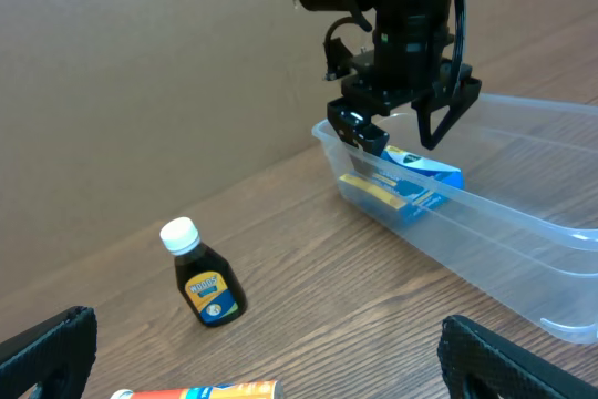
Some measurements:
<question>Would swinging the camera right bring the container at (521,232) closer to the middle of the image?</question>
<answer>yes</answer>
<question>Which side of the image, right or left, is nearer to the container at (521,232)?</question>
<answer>right</answer>
